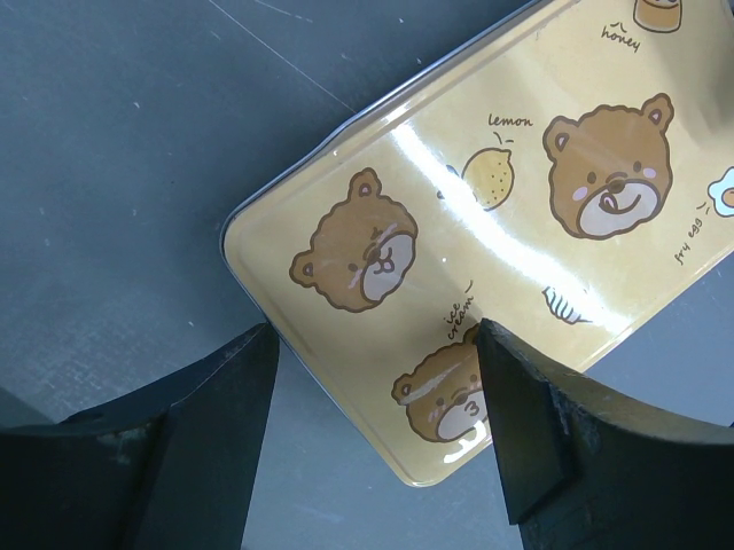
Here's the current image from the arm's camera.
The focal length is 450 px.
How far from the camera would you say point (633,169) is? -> 15.4cm from the camera.
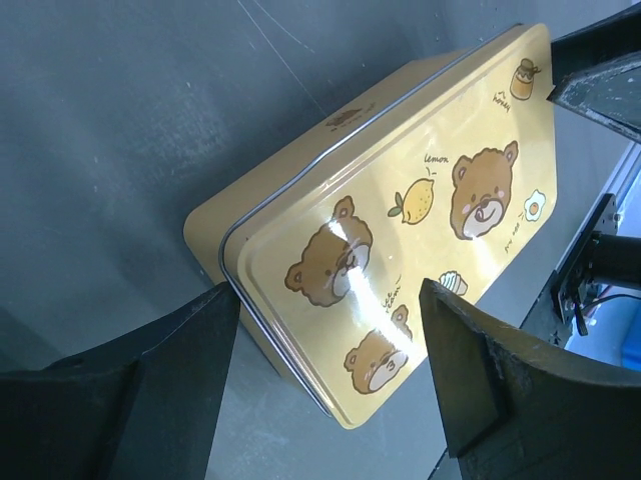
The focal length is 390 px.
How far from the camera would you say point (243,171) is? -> 18.3cm from the camera.
